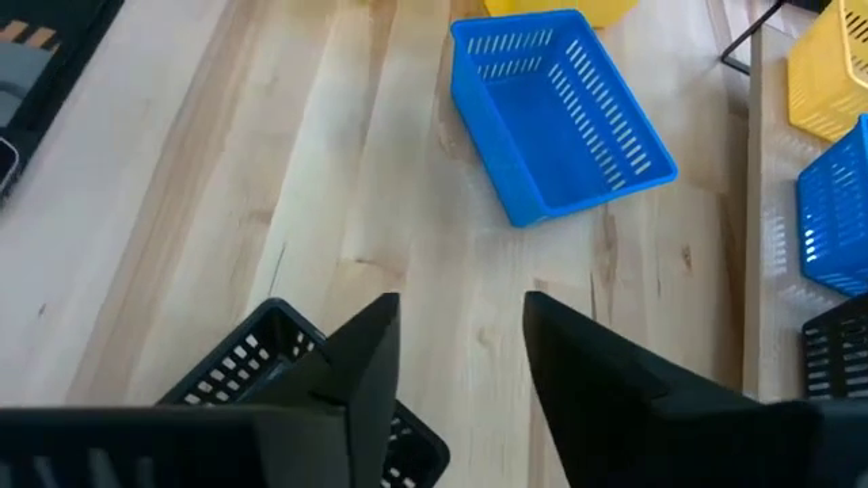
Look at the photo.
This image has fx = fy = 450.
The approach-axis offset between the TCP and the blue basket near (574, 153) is 25.3 cm.
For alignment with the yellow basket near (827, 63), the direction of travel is right.
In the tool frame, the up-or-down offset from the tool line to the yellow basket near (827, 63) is 6.5 cm up.
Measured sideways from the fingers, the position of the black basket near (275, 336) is 8.9 cm to the left.
